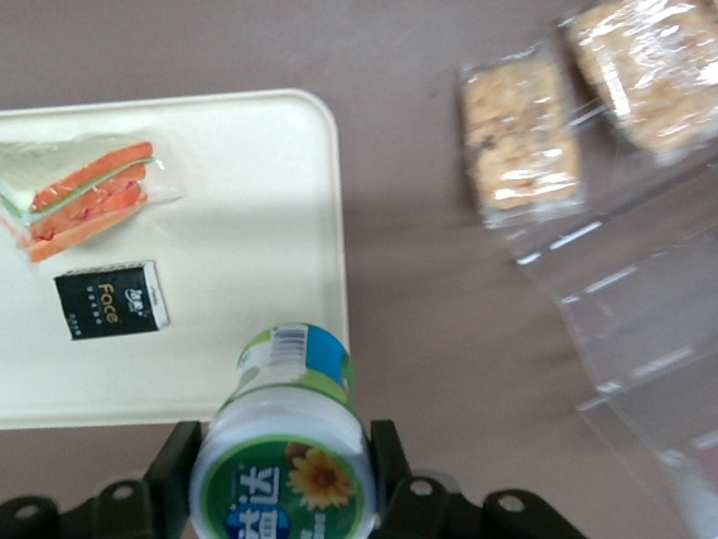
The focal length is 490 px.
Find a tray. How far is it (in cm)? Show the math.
Position in the image: (247, 251)
Edges: (114, 104), (134, 421)
Apparent size = sqrt((134 - 114)^2 + (421 - 104)^2) = 318 px
True size ≈ 27.0 cm
Depth = focal length * true size / apparent size = 490 * 27.0 / 318 = 41.6 cm
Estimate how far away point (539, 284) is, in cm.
39.0
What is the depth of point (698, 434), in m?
0.424
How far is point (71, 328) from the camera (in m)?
0.383
